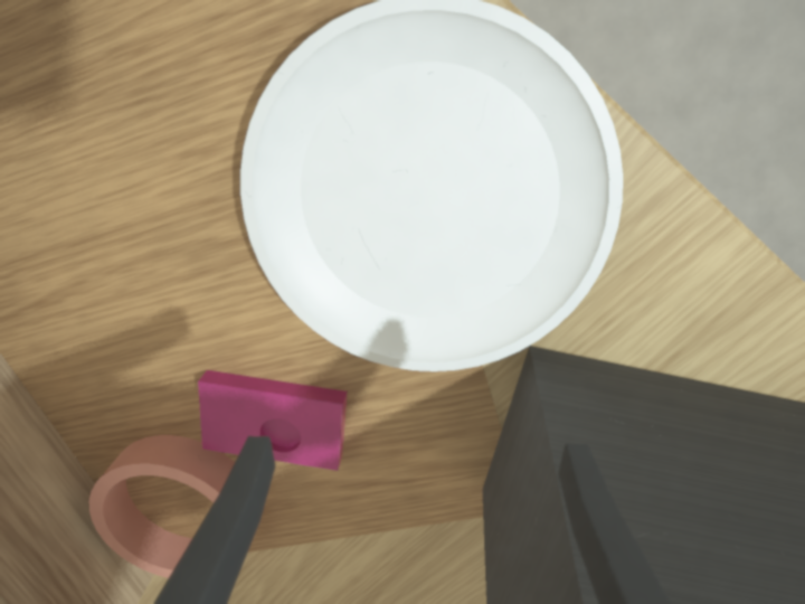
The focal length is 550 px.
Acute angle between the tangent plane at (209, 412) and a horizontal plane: 0 degrees
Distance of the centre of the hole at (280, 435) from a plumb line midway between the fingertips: 12.5 cm
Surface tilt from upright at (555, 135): 66 degrees
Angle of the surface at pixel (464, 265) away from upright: 90 degrees
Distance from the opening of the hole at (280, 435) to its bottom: 0.5 cm
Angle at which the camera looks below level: 64 degrees
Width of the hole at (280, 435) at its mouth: 2.3 cm
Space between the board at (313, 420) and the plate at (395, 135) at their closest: 3.5 cm
